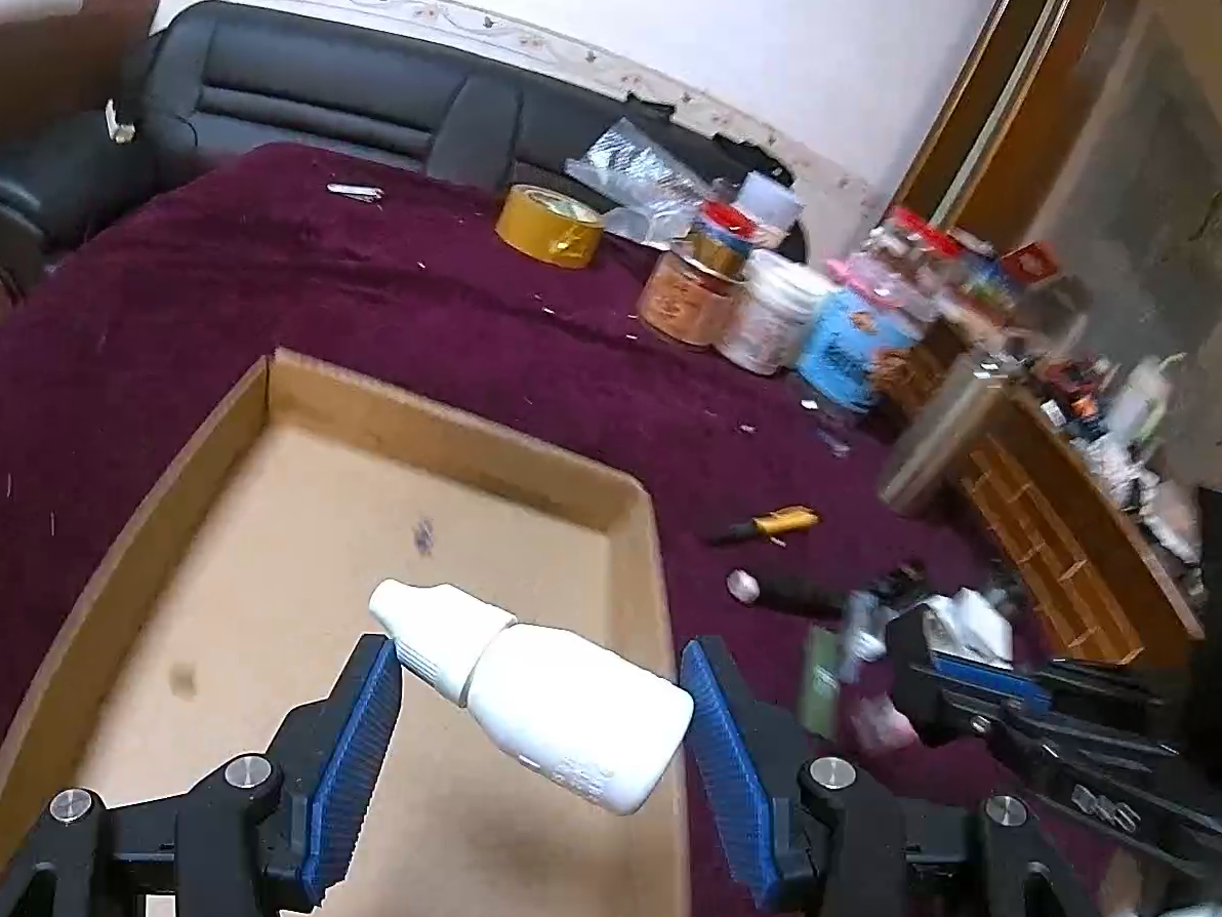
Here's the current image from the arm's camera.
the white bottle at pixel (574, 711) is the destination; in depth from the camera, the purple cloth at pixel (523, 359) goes closer
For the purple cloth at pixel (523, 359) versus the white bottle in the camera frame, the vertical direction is up.
